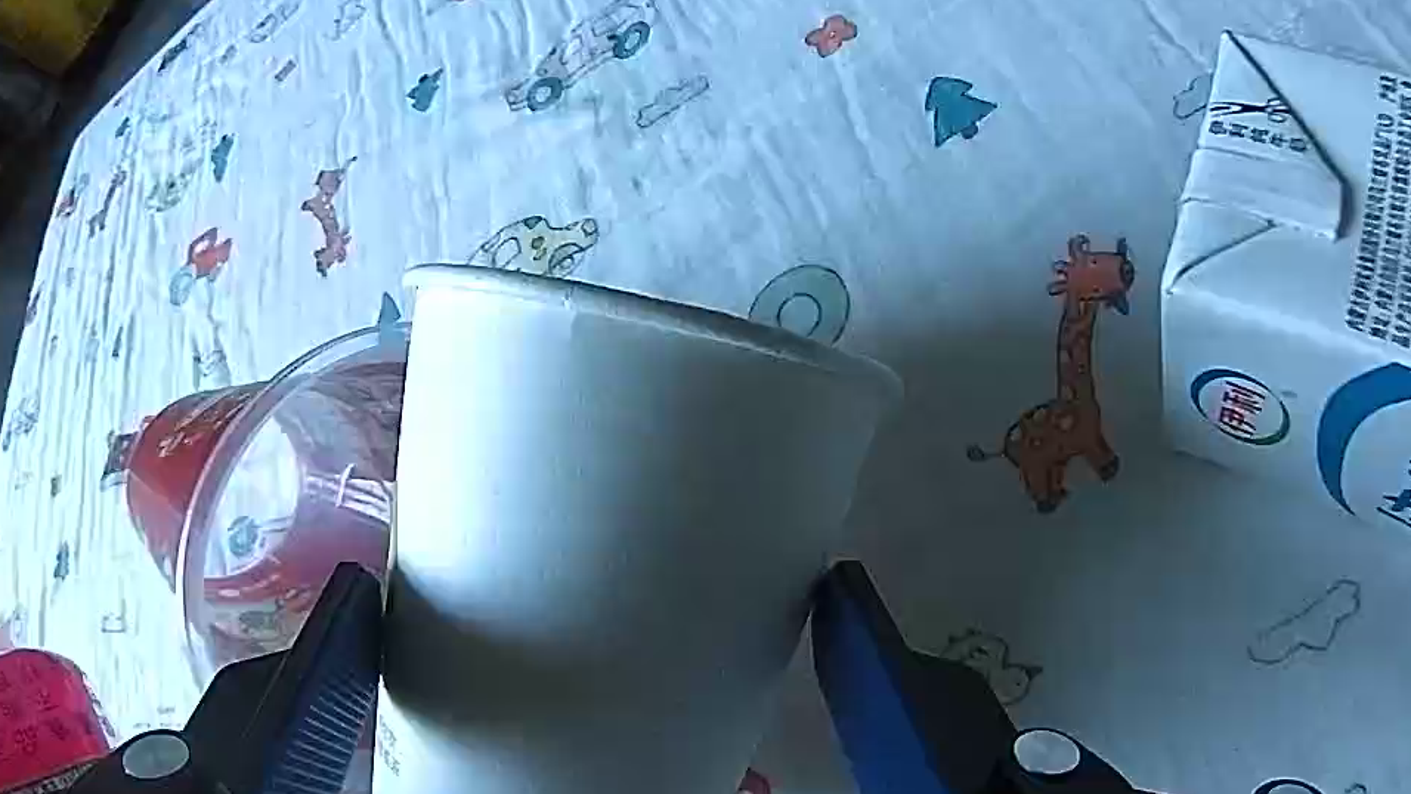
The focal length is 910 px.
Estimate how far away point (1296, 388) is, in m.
0.09
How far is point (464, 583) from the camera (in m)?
0.10
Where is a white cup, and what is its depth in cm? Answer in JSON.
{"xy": [622, 476], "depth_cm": 9.9}
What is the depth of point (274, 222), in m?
0.34
